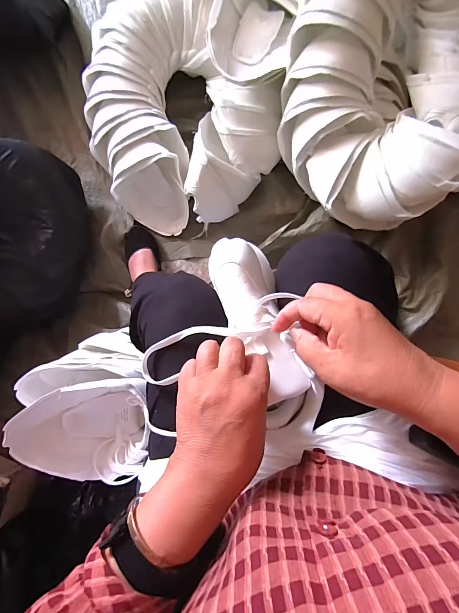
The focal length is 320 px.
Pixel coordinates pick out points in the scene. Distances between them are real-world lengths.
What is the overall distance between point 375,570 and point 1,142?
901mm

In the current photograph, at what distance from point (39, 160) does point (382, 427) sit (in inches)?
32.99

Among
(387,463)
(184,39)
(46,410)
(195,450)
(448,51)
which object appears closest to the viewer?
(195,450)

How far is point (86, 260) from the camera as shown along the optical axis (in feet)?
2.707

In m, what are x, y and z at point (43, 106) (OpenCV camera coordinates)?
(-0.532, -0.567, 0.913)

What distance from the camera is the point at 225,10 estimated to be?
0.662 m

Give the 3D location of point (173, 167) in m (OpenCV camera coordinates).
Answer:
(-0.133, -0.323, 0.757)

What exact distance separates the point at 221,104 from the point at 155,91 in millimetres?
177

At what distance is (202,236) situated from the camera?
32.89 inches

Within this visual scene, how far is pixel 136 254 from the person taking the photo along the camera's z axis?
2.616 feet

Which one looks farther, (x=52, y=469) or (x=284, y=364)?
(x=52, y=469)

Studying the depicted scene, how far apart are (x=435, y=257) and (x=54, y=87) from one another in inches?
43.12

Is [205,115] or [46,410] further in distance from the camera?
[205,115]

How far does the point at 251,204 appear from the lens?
819mm

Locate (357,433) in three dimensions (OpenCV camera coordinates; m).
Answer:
(0.130, 0.130, 0.329)

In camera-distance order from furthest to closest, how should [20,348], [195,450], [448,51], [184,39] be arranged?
[20,348] → [184,39] → [448,51] → [195,450]

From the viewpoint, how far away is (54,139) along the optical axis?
0.900 metres

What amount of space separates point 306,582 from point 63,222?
80.4 centimetres

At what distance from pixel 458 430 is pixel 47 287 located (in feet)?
2.509

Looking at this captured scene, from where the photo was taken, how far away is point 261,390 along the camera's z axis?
0.888 ft

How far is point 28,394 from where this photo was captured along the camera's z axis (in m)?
0.501

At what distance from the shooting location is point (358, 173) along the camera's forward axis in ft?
2.066

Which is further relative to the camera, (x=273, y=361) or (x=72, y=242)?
(x=72, y=242)
